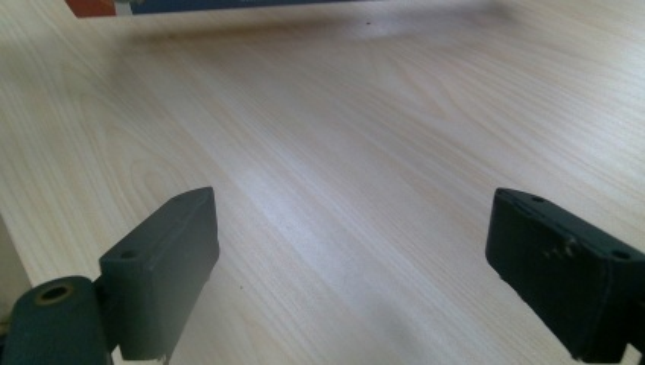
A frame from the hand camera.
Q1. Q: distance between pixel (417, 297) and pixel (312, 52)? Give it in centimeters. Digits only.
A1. 18.8

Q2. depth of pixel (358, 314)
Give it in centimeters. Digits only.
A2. 15.3

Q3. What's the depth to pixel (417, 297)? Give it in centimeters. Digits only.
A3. 15.7

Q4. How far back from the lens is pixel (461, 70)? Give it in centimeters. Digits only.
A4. 23.9

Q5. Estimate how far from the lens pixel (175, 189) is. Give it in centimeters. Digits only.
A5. 18.9

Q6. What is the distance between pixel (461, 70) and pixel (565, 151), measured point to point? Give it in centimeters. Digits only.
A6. 8.7

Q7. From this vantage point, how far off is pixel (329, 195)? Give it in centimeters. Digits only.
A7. 18.6

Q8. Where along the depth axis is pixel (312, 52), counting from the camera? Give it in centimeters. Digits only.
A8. 25.2

